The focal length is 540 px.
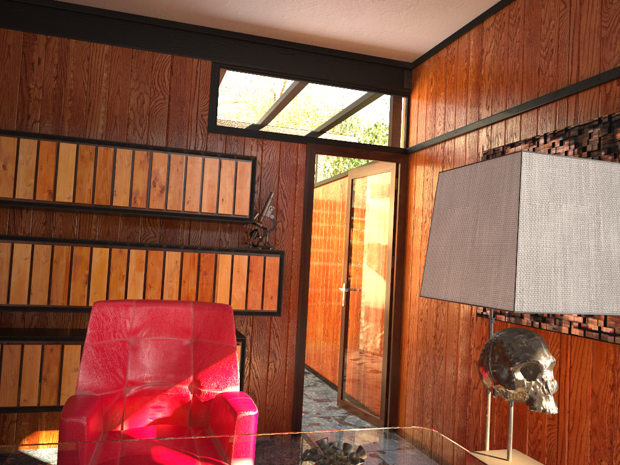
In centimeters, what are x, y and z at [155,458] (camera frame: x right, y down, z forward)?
(-39, 57, 137)

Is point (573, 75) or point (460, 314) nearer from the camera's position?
point (573, 75)

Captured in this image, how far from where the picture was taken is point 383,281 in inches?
152

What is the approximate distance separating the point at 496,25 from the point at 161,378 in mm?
2450

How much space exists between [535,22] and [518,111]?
16.8 inches

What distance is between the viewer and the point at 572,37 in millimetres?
2351

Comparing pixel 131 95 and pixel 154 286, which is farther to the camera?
pixel 131 95

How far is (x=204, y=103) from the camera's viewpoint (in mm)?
3365

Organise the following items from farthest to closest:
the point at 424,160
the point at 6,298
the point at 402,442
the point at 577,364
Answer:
1. the point at 424,160
2. the point at 6,298
3. the point at 577,364
4. the point at 402,442

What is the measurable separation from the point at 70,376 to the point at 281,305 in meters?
1.18

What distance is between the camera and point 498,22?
287 centimetres

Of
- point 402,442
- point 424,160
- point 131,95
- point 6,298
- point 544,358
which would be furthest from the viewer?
point 424,160

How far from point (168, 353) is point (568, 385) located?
1677mm

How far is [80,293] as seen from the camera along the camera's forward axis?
2.83 meters

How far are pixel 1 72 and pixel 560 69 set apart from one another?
9.65 ft

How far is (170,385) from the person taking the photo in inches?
86.3

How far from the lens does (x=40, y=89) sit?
309cm

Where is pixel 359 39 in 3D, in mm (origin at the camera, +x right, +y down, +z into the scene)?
(319, -1233, 3433)

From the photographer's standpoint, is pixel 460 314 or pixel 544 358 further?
pixel 460 314

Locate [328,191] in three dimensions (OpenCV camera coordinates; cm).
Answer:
(19, -41, 539)

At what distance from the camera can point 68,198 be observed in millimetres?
2823

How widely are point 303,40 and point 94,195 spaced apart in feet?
5.40

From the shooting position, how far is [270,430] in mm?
3423
